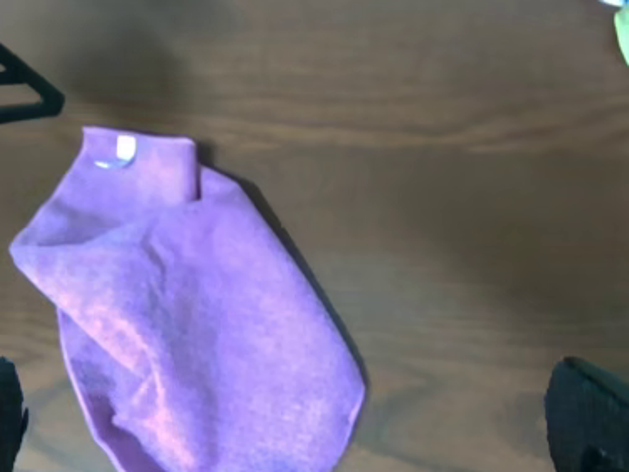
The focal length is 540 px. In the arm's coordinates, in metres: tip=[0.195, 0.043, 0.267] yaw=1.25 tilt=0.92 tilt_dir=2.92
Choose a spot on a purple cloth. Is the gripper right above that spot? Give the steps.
Purple cloth: at (211, 367)
Going straight down, the gripper lands at: (338, 468)
Offset right in the picture ≈ -0.079 m
Offset up in the picture ≈ 0.059 m
Picture right, in the arm's axes = (cos(yaw), sin(yaw)) = (cos(1.25), sin(1.25)) = (0.315, 0.949)
Picture up, in the arm's axes = (-sin(yaw), cos(yaw)) = (-0.949, 0.315)
Move = offset right × picture right + offset up × picture up = -0.079 × (0.315, 0.949) + 0.059 × (-0.949, 0.315) = (-0.081, -0.056) m
New position = tip + move = (0.195, 0.043) + (-0.081, -0.056) = (0.114, -0.013) m
Length of the move = √((-0.081)² + (-0.056)²) = 0.098 m
Lined up (within 0.02 m)? 0.098 ≥ 0.02, so no
